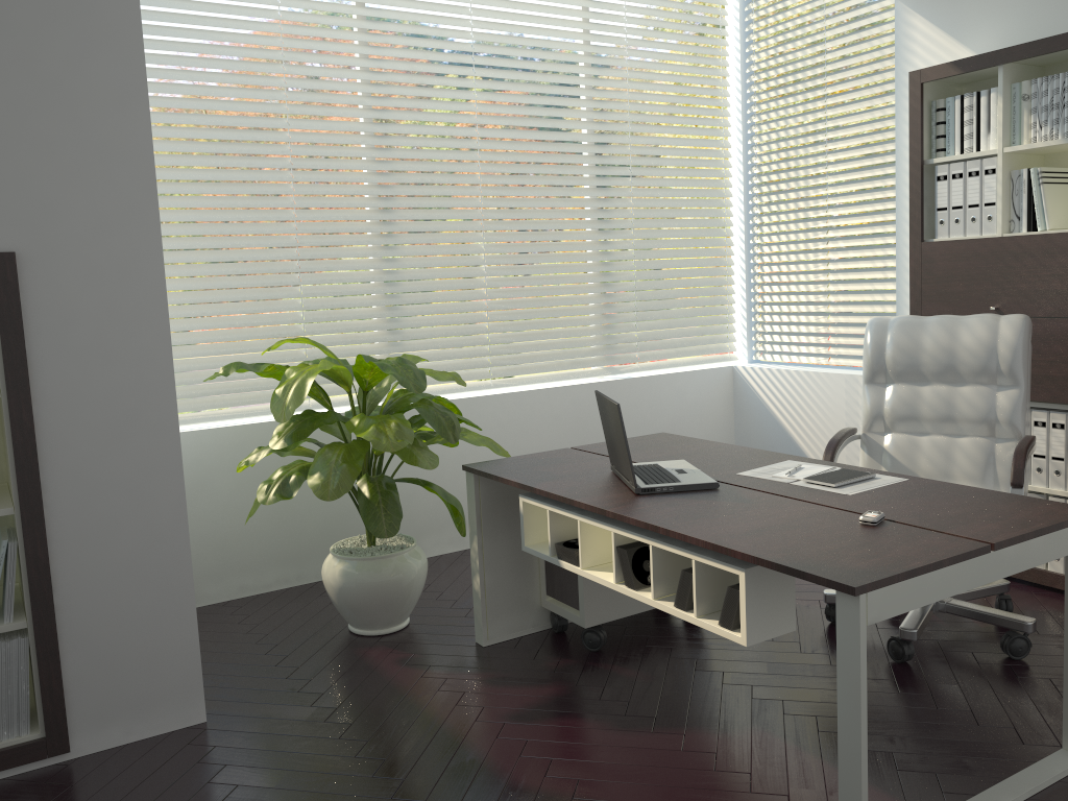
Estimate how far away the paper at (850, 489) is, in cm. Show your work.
Endpoints: (800, 486), (906, 479)
True size ≈ 33.5 cm
Apparent size = √((906 - 800)² + (486 - 479)²) = 106 px
Focal length ≈ 920 px
Distance = focal length × true size / apparent size = 920 × 33.5 / 106 = 290.8 cm
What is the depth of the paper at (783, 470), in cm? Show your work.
Endpoints: (738, 473), (833, 464)
True size ≈ 32.2 cm
Apparent size = √((833 - 738)² + (473 - 464)²) = 95 px
Distance = focal length × true size / apparent size = 920 × 32.2 / 95 = 311.8 cm
